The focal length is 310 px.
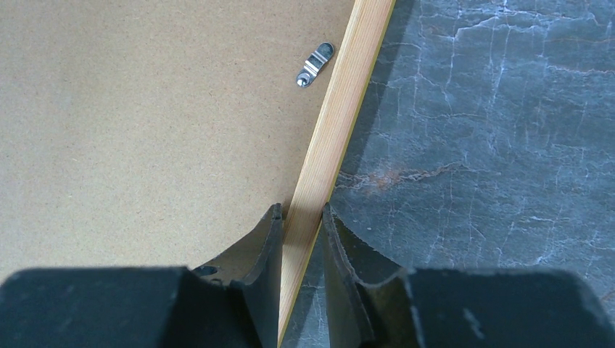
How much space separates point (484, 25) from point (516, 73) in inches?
1.03

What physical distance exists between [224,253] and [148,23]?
0.478ft

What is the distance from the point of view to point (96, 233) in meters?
0.185

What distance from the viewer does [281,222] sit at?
0.390ft

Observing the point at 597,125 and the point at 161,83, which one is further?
the point at 161,83

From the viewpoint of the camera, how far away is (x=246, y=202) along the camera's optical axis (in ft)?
0.552

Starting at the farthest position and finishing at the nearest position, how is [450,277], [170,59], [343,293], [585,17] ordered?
[170,59], [585,17], [343,293], [450,277]

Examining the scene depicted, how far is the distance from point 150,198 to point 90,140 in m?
0.049

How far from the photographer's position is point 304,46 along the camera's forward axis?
0.154m

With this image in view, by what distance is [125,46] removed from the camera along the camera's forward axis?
172 millimetres

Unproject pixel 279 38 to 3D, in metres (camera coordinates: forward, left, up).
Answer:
(0.156, 0.013, 0.069)

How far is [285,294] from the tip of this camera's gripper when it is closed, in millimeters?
44

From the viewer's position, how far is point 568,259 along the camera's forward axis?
142 millimetres

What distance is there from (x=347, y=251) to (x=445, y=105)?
96 millimetres

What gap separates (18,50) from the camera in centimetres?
18.4

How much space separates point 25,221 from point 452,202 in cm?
25.0

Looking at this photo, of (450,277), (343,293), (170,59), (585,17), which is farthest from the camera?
(170,59)

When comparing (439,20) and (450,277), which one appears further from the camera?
(439,20)

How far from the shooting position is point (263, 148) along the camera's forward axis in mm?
164

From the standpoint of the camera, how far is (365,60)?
138mm

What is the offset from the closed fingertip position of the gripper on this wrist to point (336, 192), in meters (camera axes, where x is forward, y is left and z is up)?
(0.010, -0.017, 0.008)

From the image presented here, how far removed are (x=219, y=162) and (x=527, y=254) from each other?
0.159 metres

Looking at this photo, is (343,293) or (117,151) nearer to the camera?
(343,293)

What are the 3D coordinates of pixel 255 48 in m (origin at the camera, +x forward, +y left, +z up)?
(0.159, 0.026, 0.065)

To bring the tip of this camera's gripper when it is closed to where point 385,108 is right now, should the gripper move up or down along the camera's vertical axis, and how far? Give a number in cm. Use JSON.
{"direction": "up", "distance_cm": 4.9}

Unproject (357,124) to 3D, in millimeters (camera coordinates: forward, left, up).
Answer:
(155, -26, 25)

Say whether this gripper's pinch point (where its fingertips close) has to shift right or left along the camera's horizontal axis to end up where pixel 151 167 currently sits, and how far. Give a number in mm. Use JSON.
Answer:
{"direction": "left", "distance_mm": 85}
